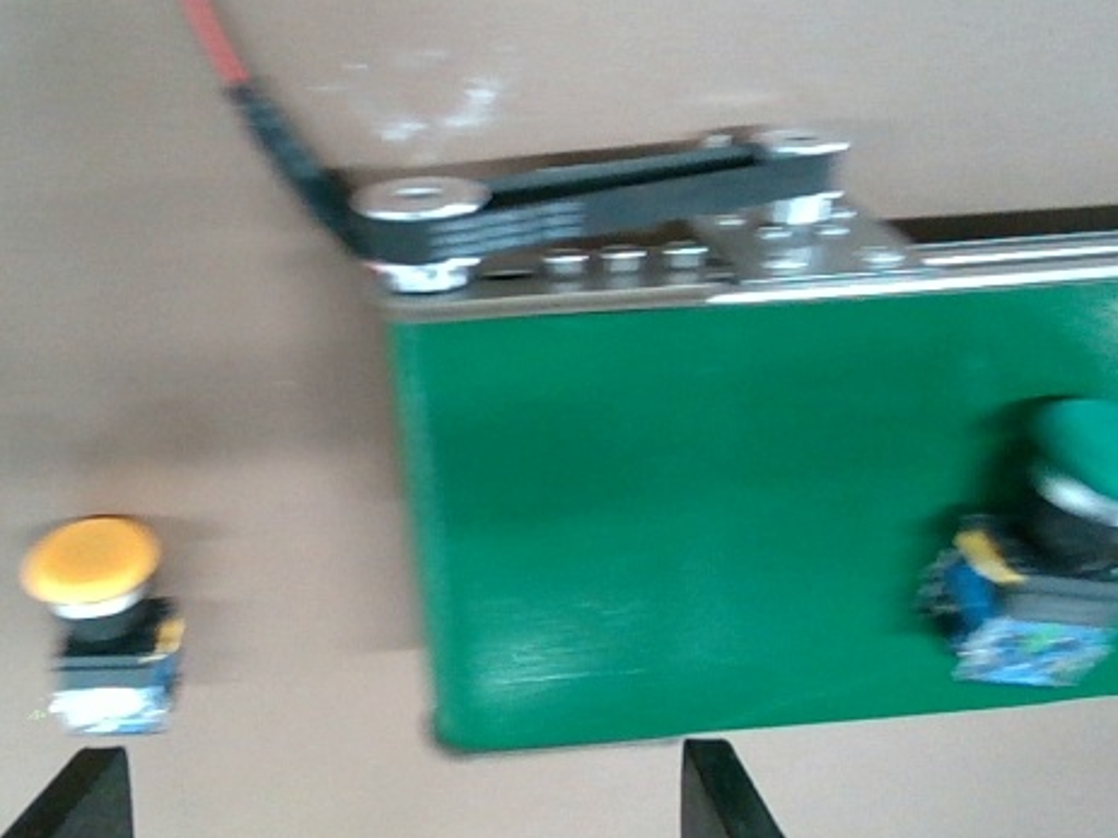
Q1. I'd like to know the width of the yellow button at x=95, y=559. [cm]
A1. About 4.3 cm, judging by the image.

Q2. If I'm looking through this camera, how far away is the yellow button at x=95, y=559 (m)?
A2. Roughly 0.309 m.

